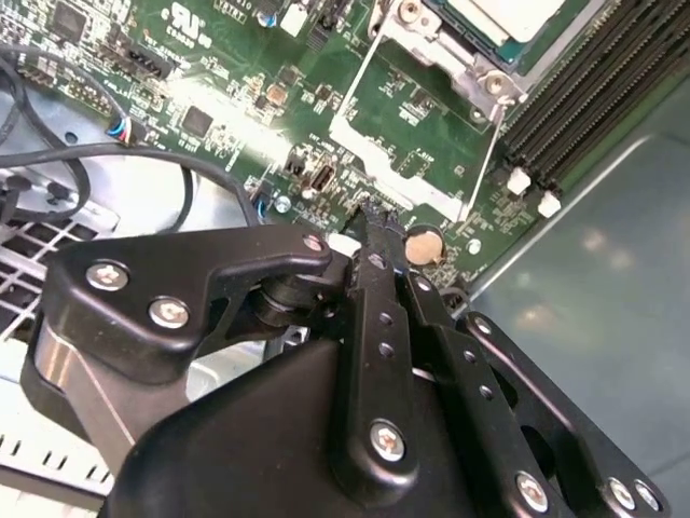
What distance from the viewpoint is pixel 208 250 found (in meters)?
0.09

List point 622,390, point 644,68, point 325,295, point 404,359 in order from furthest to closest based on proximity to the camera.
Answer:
point 644,68 > point 622,390 > point 325,295 > point 404,359

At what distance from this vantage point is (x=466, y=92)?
0.591 feet

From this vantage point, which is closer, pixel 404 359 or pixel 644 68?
pixel 404 359

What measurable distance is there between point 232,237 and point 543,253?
16.3 centimetres

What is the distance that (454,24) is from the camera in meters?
0.16

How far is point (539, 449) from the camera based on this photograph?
0.09 metres

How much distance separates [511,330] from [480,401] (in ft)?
0.43

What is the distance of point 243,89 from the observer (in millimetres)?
181

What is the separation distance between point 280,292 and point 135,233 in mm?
158

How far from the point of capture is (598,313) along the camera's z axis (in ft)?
0.54

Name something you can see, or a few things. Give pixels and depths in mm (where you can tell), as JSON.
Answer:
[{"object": "cpu cover", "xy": [467, 64], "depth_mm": 171}, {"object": "thin wire locking lever", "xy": [492, 150]}]

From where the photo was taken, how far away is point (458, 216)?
21.1 cm

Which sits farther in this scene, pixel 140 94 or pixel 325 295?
pixel 140 94

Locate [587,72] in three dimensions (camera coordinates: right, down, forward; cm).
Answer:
(10.3, -7.8, 17.8)

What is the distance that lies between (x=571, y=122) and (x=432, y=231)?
7.8cm

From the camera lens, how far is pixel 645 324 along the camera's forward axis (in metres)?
0.15

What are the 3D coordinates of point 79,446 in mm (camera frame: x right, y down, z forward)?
(-111, 80, 178)
